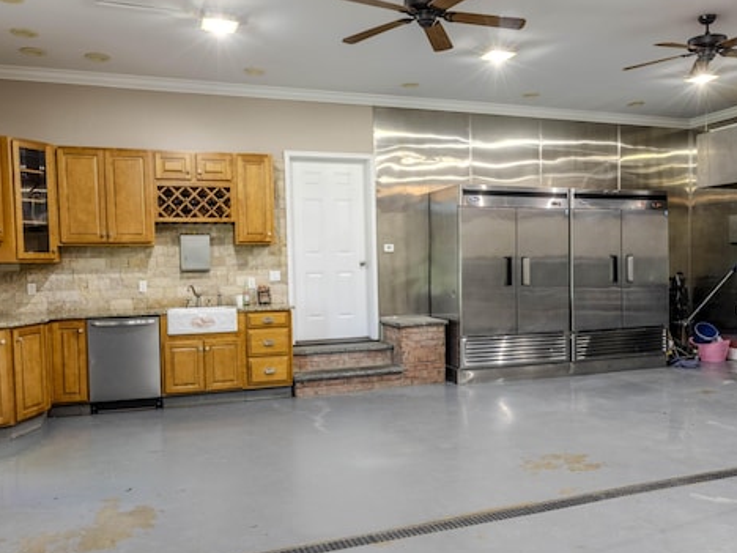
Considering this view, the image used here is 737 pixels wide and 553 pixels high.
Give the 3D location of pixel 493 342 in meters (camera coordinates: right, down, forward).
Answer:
(1.43, 0.75, 6.92)

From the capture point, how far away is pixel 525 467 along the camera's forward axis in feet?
12.9

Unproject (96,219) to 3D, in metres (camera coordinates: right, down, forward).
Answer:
(-2.59, -0.54, 6.20)

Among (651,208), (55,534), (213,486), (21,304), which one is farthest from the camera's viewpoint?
(651,208)

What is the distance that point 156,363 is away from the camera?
19.8 ft

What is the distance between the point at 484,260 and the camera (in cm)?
688

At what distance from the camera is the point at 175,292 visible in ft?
22.0

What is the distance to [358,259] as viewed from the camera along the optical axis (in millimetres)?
7438

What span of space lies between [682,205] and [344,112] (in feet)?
16.6

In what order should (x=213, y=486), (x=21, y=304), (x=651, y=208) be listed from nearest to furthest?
(x=213, y=486) < (x=21, y=304) < (x=651, y=208)

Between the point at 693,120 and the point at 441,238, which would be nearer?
the point at 441,238

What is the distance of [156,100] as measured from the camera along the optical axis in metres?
6.70

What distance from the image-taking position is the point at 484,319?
22.5ft

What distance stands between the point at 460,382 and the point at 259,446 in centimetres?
278

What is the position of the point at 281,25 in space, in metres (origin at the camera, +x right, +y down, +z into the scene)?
(-0.70, -2.04, 5.21)

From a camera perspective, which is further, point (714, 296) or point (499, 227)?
point (714, 296)

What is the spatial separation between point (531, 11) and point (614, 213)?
3.35 m

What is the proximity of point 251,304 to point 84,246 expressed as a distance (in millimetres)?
1725

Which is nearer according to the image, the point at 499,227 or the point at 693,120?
the point at 499,227

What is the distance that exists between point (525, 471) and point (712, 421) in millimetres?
2089

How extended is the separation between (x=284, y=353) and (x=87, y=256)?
2.20 metres

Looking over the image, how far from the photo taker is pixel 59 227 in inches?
241

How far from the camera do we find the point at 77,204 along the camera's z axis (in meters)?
6.17
